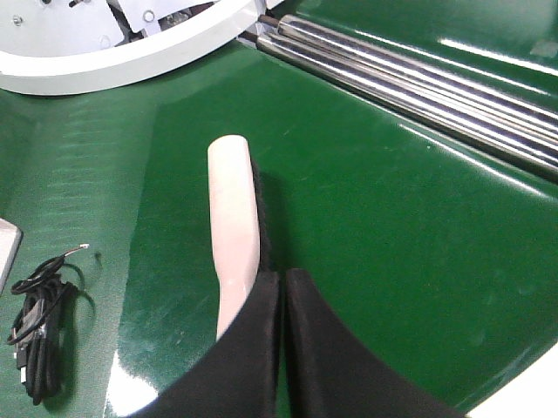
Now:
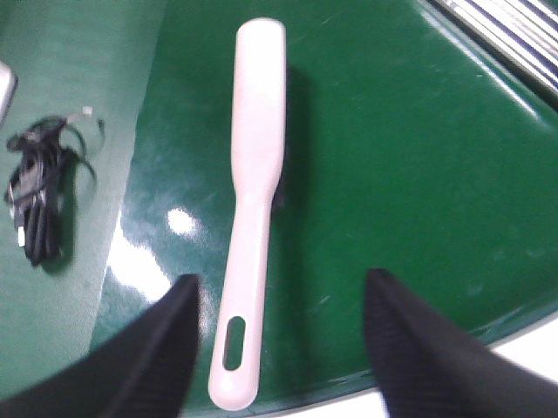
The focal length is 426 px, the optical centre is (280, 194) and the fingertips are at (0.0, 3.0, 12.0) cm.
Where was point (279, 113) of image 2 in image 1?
[251, 205]
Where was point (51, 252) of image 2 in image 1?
[51, 385]
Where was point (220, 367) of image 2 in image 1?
out of view
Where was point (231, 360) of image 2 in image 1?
out of view
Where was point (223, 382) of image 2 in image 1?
out of view
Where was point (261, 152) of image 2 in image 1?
[239, 241]
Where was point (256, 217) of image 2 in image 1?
[240, 298]
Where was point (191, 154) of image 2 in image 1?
[181, 266]
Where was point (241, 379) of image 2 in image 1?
out of view
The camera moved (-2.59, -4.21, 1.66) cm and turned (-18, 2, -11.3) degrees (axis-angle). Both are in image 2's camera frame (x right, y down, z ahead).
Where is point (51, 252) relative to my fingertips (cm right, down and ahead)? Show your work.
Match in image 1: (51, 385)
Lens distortion: small
With the camera's turn undone = (51, 385) rotated by (18, -2, 11.3) degrees = (29, 197)
Parallax in y = 197 − 252 = -55 px
Pixels from centre = 197 − 194 = 3 px
Depth = (focal length × move down − pixels from centre × move ahead) ÷ parallax = (426 × (-4.21) − 3 × 1.66) ÷ (-55) = (-1793.46 − 4.98) ÷ (-55) = -1798.44 ÷ (-55) = 32.7 cm
Right of the camera = (x − centre x) × depth ÷ focal length = (51 − 280) × 32.7 ÷ 426 = -17.6 cm
Down from the camera = (y − centre y) × depth ÷ focal length = (252 − 194) × 32.7 ÷ 426 = 4.5 cm
From the fingertips = (right, down, depth) − fingertips = (-17.6, 4.5, 32.7) − (0.0, 3.0, 12.0) = (-17.6, 1.5, 20.7) cm
Between the fingers? no
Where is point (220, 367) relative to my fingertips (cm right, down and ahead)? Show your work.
Match in image 1: out of view, so can't triangulate
Depth ≈ 22.0 cm
Right of the camera = (x − centre x) × depth ÷ focal length = (220 − 280) × 22.0 ÷ 426 = -3.1 cm
Down from the camera = (y − centre y) × depth ÷ focal length = (367 − 194) × 22.0 ÷ 426 = 8.9 cm
From the fingertips = (right, down, depth) − fingertips = (-3.1, 8.9, 22.0) − (0.0, 3.0, 12.0) = (-3.1, 5.9, 10.0) cm
Between the fingers? no
